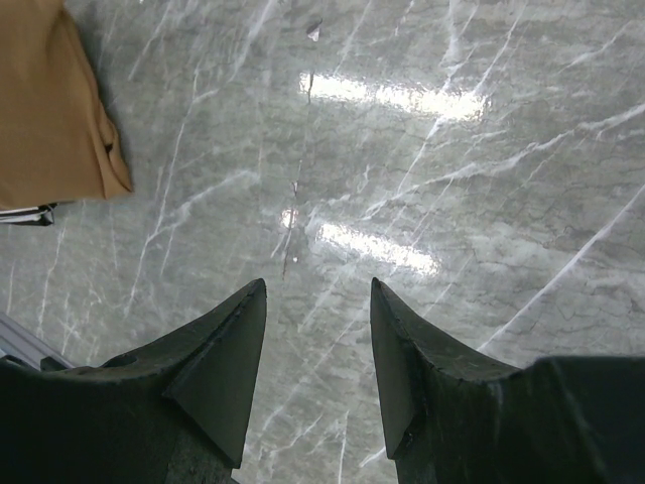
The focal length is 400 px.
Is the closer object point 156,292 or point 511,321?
point 511,321

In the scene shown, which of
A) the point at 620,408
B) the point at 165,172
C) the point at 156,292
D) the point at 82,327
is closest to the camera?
the point at 620,408

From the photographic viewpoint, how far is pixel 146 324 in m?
0.418

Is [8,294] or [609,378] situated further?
[8,294]

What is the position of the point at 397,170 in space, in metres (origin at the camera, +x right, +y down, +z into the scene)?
(0.043, -0.044, 0.253)

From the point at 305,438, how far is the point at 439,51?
1.023 feet

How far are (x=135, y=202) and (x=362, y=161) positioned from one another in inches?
9.67

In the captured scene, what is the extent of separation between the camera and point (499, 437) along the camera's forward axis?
0.139 ft

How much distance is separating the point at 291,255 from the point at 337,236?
0.044 metres

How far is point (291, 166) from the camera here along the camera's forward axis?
291 mm

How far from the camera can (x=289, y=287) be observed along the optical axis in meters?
0.314

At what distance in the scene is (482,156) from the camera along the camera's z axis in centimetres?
22.7

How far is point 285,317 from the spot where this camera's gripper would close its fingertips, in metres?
0.181

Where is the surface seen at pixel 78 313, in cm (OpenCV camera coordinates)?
(-31.1, 9.0, 48.3)

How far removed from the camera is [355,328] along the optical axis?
0.957 feet

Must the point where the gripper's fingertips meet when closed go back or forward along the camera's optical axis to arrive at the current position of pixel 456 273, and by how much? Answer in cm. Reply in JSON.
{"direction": "forward", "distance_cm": 9.9}

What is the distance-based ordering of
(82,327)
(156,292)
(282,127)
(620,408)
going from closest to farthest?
(620,408) < (282,127) < (156,292) < (82,327)

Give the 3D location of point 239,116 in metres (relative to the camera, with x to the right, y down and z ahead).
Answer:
(-0.070, -0.095, 0.305)

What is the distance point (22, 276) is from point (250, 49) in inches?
18.92

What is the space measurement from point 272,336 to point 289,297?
4.2 centimetres

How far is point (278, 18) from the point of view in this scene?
0.272 meters

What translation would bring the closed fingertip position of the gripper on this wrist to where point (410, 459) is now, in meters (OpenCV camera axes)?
(0.020, 0.022, -0.076)

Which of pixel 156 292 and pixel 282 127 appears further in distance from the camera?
pixel 156 292

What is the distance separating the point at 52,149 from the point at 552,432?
1.377 feet

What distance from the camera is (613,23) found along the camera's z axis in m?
0.188

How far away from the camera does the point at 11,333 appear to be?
0.581 metres

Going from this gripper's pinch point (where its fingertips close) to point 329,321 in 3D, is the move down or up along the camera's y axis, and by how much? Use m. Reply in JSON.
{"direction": "down", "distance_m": 0.043}
